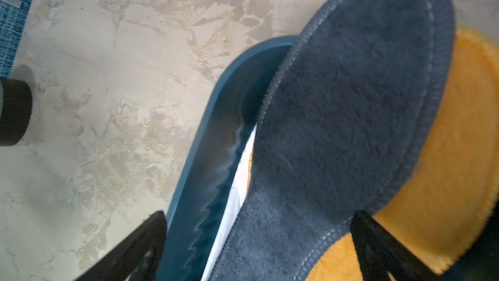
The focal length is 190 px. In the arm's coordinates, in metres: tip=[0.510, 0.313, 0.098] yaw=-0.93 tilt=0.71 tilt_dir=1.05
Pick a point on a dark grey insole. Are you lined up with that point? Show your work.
Dark grey insole: at (351, 104)
Where the gripper would land, going straight down: (274, 210)
Offset right in the picture: about 0.045 m
Offset up in the picture: about 0.055 m
Picture right, in the arm's axes = (cos(yaw), sin(yaw)) = (cos(-0.93), sin(-0.93)) = (0.598, -0.802)
Picture up, in the arm's axes = (-sin(yaw), cos(yaw)) = (0.802, 0.598)
Move = offset right * picture right + offset up * picture up = 0.045 * (0.598, -0.802) + 0.055 * (0.802, 0.598) = (0.071, -0.003) m
Target = tip + move = (0.510, 0.313) + (0.071, -0.003) = (0.581, 0.310) m
Distance to move = sqrt(0.071^2 + (-0.003)^2) = 0.071 m
Lined up (within 0.02 m)? 0.071 >= 0.02, so no
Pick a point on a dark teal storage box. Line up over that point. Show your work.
Dark teal storage box: at (210, 163)
Where the gripper would land, going straight down: (274, 210)
Offset right in the picture: about -0.049 m
Offset up in the picture: about 0.026 m
Picture right, in the arm's axes = (cos(yaw), sin(yaw)) = (cos(-0.93), sin(-0.93)) = (0.598, -0.802)
Picture up, in the arm's axes = (-sin(yaw), cos(yaw)) = (0.802, 0.598)
Move = offset right * picture right + offset up * picture up = -0.049 * (0.598, -0.802) + 0.026 * (0.802, 0.598) = (-0.008, 0.055) m
Target = tip + move = (0.510, 0.313) + (-0.008, 0.055) = (0.502, 0.368) m
Distance to move = sqrt((-0.008)^2 + 0.055^2) = 0.056 m
Lined up before moving (within 0.02 m)? 0.056 >= 0.02, so no
